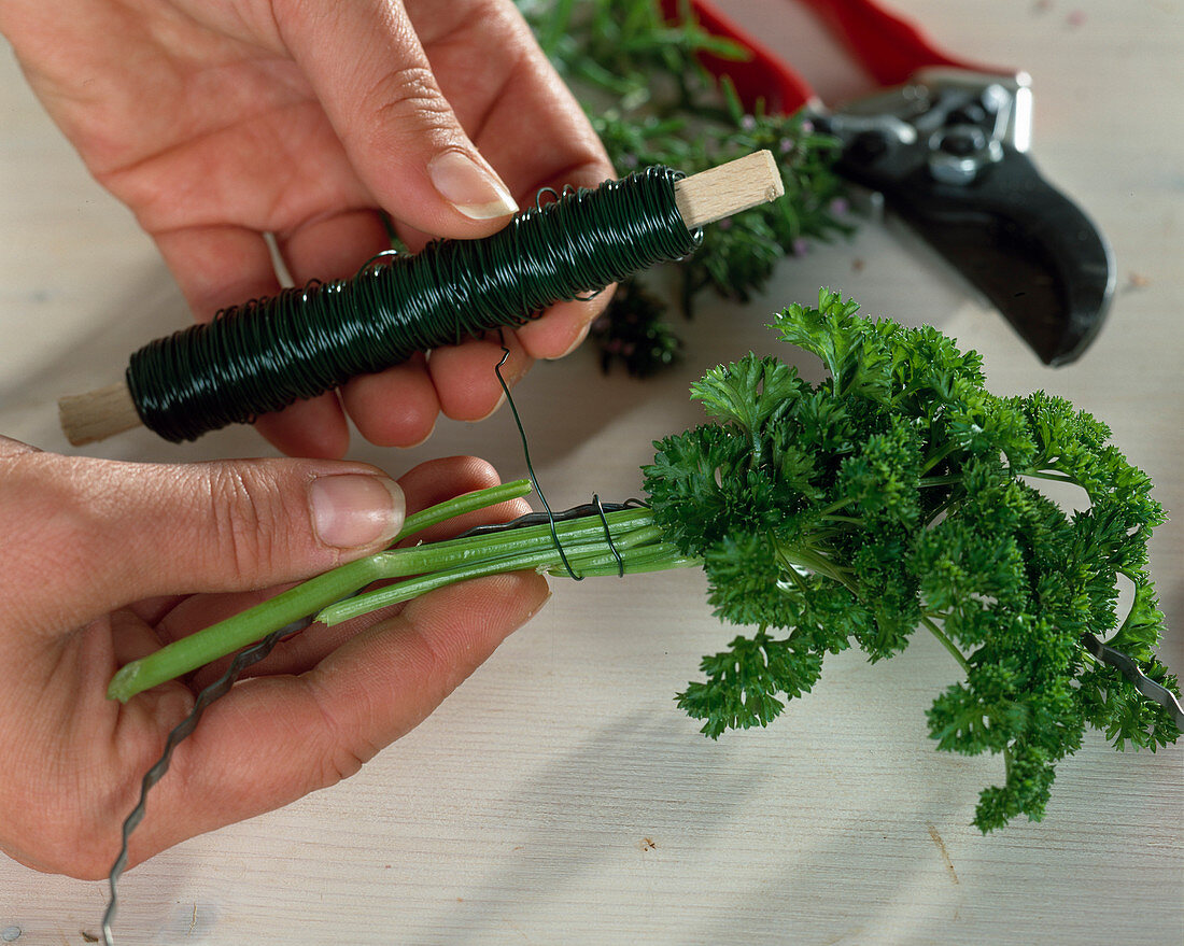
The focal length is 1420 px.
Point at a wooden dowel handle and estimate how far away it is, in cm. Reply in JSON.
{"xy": [691, 203], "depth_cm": 25.4}
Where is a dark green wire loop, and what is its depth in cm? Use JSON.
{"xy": [406, 305], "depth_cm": 27.4}
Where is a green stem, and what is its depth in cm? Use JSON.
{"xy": [425, 579], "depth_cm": 26.3}
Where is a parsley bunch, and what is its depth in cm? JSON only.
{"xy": [837, 547], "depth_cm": 24.8}
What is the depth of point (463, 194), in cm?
26.4
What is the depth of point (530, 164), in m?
0.318
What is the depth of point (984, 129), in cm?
33.7
